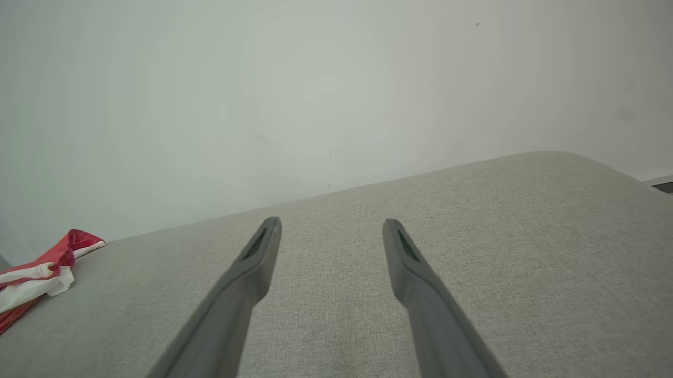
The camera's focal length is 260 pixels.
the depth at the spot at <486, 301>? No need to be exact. Maybe 0.20 meters.
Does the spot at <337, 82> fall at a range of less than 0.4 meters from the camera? No
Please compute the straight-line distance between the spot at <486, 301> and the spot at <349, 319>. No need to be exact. Estimated: 0.11 meters.
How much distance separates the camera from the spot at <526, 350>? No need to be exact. Its depth is about 0.16 meters.
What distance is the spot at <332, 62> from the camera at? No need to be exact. I'd say 0.57 meters.
